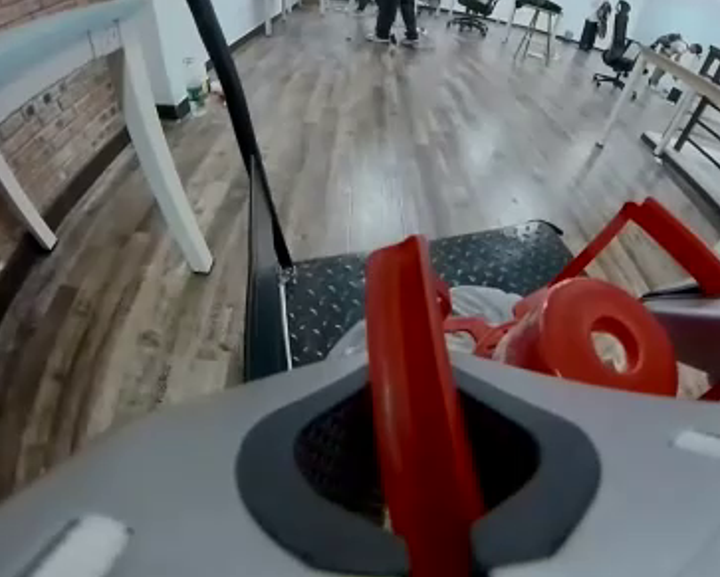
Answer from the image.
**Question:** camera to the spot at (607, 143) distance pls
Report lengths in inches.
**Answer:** 60 inches.

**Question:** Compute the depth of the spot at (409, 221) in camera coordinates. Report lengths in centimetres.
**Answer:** 105 centimetres.

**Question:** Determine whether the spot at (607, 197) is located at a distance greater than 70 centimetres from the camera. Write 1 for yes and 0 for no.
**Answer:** 1

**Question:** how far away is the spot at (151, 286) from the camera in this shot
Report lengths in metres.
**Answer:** 0.85 metres.

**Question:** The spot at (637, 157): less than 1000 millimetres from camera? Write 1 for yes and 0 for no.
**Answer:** 0

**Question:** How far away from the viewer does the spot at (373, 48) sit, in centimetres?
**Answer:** 223 centimetres.

